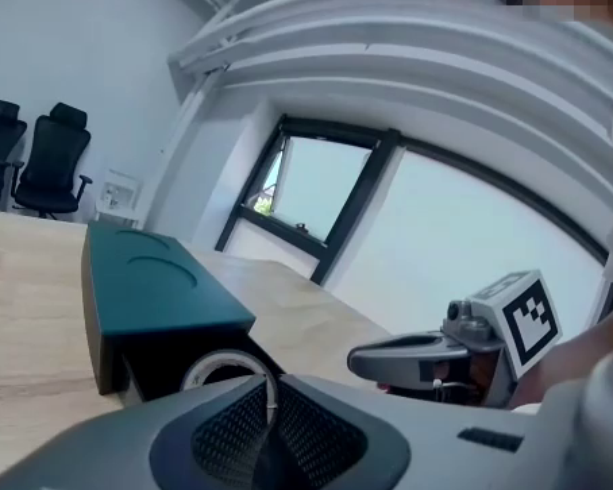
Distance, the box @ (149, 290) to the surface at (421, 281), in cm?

128.3 cm

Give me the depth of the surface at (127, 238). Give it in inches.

8.8 in

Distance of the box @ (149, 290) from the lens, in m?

0.148 m

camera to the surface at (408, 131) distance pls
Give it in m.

1.195 m

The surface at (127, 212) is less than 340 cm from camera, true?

yes

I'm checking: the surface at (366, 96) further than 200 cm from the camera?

no

